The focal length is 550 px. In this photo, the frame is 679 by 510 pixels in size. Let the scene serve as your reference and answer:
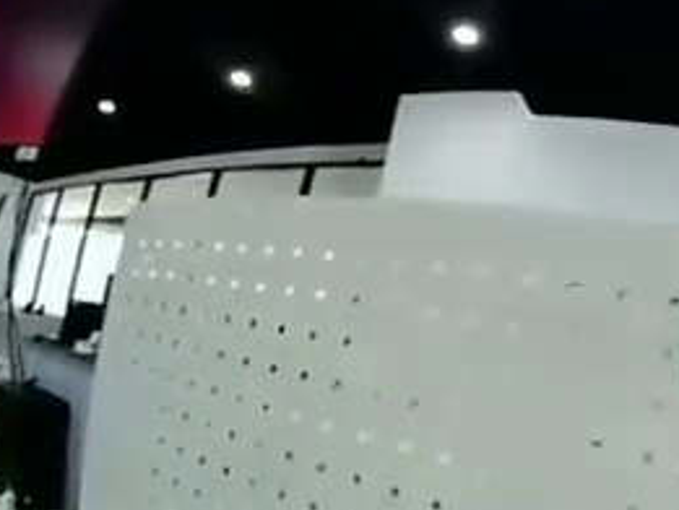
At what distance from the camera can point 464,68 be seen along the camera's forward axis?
2962mm

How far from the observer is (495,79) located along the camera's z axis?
2938 mm

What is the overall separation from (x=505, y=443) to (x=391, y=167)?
287.5 centimetres

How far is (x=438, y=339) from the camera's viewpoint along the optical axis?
29.4 centimetres

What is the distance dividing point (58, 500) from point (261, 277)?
8.169ft

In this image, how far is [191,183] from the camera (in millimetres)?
5032

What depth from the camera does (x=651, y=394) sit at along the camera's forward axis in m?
0.225

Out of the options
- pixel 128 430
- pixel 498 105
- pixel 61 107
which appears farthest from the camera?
pixel 498 105

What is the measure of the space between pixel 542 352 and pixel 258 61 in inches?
139.90

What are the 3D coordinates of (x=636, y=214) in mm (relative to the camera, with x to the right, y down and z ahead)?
(1471, -257, 2486)

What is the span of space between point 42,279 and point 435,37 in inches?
190.14

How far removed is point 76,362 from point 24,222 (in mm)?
4163

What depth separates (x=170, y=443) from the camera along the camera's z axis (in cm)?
39.0

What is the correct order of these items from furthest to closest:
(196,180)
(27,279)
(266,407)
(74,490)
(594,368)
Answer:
(27,279), (196,180), (74,490), (266,407), (594,368)

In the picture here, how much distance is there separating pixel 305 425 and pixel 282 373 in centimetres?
3.8

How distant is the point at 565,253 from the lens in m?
0.267

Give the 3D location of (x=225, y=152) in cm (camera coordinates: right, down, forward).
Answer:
(-101.1, -93.2, 477.1)

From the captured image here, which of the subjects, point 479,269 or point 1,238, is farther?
point 1,238

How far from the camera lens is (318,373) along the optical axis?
0.330 meters

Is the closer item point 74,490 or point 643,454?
point 643,454

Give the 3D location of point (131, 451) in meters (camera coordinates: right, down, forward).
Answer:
(-0.177, 0.156, 0.415)

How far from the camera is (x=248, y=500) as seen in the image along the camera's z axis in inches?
13.24

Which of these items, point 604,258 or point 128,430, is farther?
point 128,430
